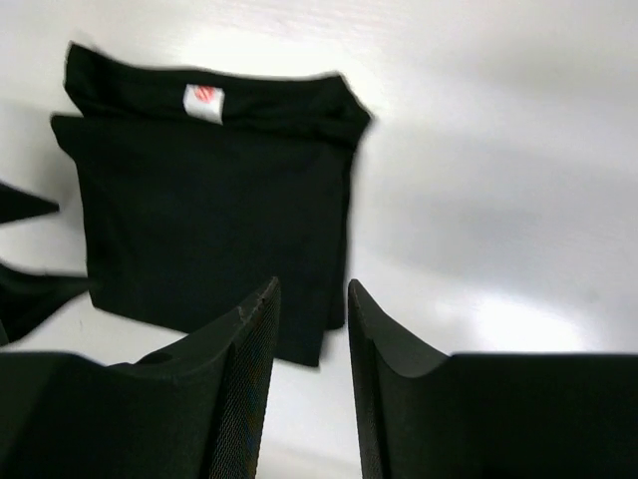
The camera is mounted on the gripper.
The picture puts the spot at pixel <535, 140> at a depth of 0.267 m.
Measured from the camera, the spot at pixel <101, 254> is 0.354 m away.
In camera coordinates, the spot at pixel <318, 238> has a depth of 0.313 m.
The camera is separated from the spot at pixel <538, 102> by 0.259 m.
